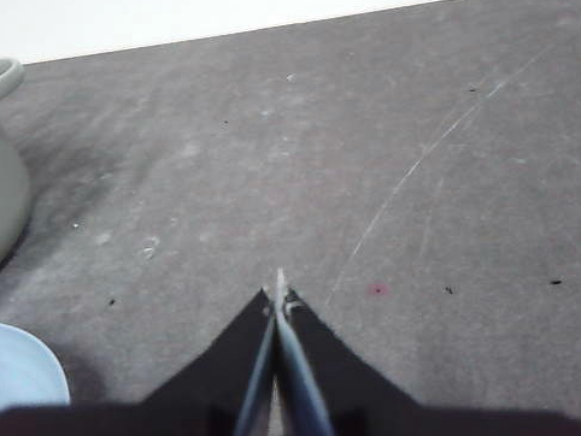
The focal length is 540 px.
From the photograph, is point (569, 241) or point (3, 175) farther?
point (3, 175)

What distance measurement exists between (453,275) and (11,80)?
287mm

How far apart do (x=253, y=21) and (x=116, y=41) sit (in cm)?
20.0

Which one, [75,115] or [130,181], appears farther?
[75,115]

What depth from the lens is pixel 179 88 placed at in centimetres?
60.1

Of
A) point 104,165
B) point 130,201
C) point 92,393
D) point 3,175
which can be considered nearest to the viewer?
point 92,393

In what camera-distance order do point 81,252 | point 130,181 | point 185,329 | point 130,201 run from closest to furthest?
point 185,329, point 81,252, point 130,201, point 130,181

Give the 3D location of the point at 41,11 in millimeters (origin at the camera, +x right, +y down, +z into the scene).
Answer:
(-345, -287, 739)

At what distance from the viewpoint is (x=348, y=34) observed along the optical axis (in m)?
0.654

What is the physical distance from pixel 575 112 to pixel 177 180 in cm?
31.0

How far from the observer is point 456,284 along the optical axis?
11.52 inches

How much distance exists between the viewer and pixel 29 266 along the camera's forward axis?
1.221 feet

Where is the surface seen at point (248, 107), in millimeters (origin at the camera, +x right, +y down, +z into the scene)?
(-41, -108, 526)

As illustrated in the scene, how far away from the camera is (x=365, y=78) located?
0.534 meters

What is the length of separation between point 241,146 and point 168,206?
0.093m

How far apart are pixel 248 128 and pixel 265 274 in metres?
0.202

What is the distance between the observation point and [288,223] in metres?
0.363

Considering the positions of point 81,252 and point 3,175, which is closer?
point 3,175

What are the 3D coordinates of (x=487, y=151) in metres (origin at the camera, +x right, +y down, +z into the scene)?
(0.140, -0.048, 0.390)

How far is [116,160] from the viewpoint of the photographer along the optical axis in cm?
48.3

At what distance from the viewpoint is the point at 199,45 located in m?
0.724

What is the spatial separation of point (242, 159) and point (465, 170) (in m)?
0.175

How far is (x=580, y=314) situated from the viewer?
26.4 centimetres
